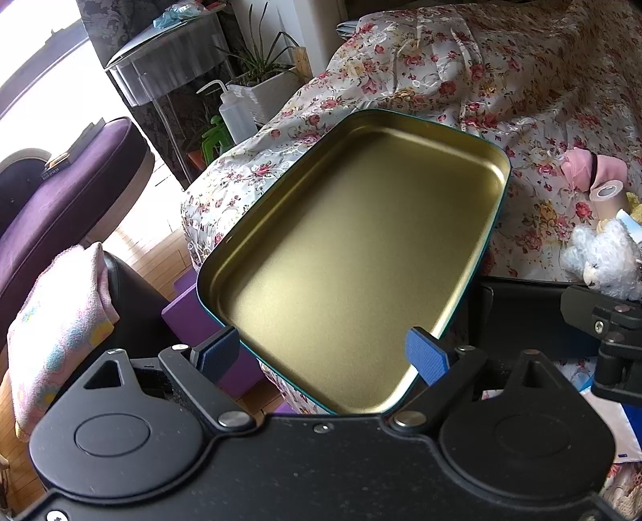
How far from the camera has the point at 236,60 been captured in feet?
2.304

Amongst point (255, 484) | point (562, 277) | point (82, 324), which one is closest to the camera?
point (255, 484)

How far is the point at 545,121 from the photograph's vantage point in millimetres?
290

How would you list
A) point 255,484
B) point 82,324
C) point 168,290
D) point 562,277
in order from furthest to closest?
point 168,290 → point 82,324 → point 562,277 → point 255,484

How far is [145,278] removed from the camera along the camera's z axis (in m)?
0.828

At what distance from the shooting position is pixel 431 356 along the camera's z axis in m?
0.106

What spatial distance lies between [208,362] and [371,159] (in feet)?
0.954

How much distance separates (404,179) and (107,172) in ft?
2.197

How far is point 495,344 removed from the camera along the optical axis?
18.9 cm

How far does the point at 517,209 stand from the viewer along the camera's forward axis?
0.873ft

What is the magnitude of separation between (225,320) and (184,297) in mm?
301

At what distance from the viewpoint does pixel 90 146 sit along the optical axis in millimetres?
619

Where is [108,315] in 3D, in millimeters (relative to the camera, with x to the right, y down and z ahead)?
(-327, 82, 361)

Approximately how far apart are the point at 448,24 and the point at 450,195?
28.7 centimetres

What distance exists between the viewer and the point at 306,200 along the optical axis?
12.37 inches

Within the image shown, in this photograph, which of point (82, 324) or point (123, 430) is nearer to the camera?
point (123, 430)

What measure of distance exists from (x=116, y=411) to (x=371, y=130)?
377 mm

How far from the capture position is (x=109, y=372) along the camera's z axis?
7.5 centimetres

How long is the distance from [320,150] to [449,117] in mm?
174

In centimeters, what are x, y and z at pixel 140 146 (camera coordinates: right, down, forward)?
(-51.5, -32.1, 67.8)

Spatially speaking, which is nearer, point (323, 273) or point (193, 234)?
point (323, 273)

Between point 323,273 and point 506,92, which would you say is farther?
point 506,92

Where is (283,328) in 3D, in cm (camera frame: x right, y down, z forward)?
(-3.5, 5.7, 25.0)
